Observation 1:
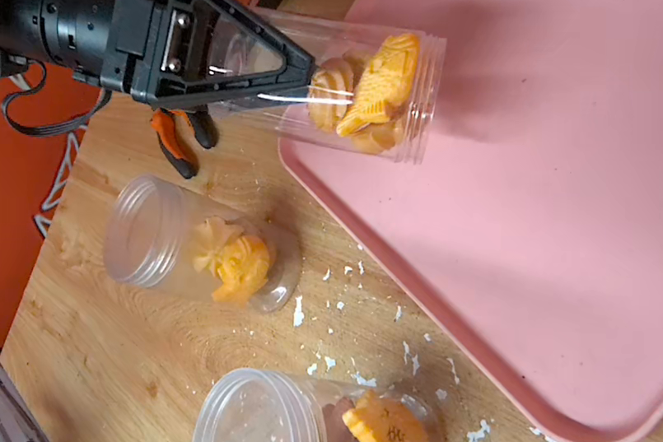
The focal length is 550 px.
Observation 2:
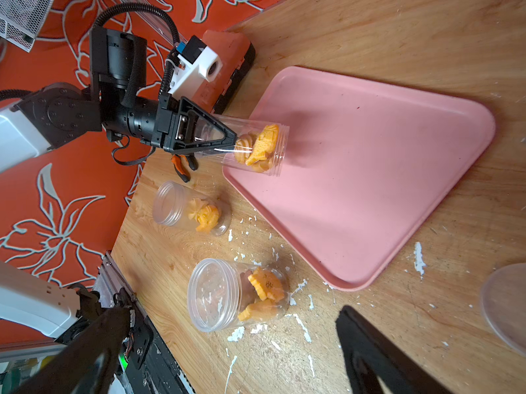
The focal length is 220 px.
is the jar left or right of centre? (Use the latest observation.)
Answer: left
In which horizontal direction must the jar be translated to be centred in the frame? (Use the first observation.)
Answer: right
